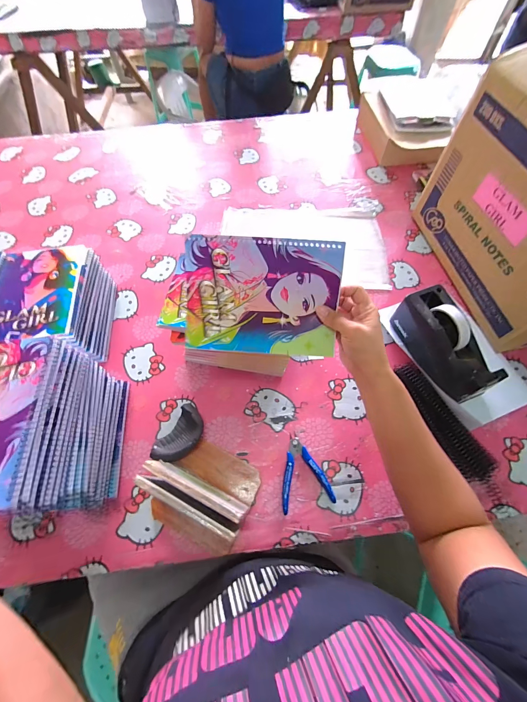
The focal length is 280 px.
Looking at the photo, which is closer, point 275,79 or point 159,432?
point 159,432

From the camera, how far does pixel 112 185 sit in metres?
0.828

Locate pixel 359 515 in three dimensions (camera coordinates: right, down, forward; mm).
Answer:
(153, 262, 446)

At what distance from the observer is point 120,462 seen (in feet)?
1.601

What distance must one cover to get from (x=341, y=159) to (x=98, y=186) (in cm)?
72.9

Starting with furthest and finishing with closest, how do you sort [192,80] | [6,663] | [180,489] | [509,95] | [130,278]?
[192,80] > [130,278] > [509,95] > [180,489] > [6,663]

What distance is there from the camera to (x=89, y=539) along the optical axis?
44.6 cm

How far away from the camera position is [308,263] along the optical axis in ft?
1.136

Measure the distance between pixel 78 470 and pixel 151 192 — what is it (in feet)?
2.431

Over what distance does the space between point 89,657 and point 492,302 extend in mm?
1065

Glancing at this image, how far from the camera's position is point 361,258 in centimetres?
68.4

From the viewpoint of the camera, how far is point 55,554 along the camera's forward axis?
0.439 metres

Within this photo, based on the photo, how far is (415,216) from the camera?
714 millimetres

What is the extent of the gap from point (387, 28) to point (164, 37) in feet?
3.572

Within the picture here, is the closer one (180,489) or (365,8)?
(180,489)

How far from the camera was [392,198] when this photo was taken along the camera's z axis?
763 millimetres

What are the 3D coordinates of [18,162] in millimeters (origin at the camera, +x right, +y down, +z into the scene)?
(-756, -582, 892)

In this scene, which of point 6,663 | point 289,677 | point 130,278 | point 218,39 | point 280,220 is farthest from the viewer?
point 218,39

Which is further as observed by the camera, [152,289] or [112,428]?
[152,289]

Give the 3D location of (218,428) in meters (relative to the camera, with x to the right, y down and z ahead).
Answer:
(-0.080, 0.141, 0.513)

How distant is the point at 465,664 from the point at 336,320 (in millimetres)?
298

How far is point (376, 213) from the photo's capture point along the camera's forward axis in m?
0.740

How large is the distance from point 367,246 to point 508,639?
681 millimetres
